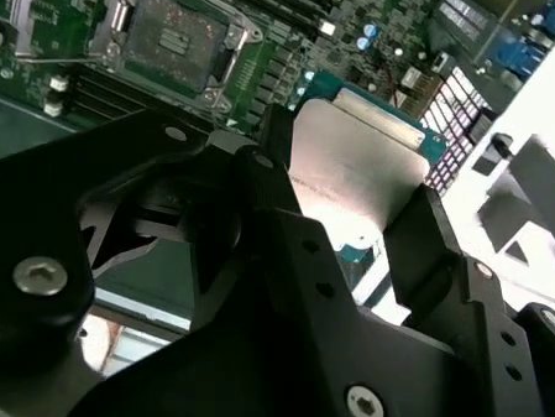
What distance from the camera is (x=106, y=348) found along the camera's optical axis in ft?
1.72

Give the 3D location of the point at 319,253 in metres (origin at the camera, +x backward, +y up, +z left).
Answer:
(-0.086, -0.008, -0.007)

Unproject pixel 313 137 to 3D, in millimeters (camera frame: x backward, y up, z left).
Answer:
(-139, 20, -10)

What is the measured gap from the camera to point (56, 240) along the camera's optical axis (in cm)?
7.2

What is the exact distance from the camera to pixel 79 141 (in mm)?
93

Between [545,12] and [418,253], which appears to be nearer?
[418,253]

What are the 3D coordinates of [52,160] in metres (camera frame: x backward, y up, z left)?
(-0.086, 0.008, 0.038)

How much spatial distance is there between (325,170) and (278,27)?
0.681 ft

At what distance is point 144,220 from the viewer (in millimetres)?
103

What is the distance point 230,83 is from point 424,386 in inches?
11.64

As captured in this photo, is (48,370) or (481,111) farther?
(481,111)

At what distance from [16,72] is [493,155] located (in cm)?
32.2

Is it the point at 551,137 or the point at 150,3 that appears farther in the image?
the point at 551,137

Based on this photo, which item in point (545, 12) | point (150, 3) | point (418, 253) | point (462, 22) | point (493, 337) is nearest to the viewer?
point (493, 337)

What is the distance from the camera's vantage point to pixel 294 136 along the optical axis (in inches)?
5.48

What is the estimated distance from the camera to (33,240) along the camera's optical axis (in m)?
0.07

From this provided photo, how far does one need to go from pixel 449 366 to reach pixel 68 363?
0.198 ft

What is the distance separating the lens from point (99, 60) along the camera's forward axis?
0.34 m

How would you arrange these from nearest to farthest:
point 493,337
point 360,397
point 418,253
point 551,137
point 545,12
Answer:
1. point 360,397
2. point 493,337
3. point 418,253
4. point 545,12
5. point 551,137

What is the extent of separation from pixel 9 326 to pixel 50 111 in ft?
1.06

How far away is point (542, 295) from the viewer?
0.45 m

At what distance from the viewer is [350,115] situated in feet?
0.44

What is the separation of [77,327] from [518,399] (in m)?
0.07
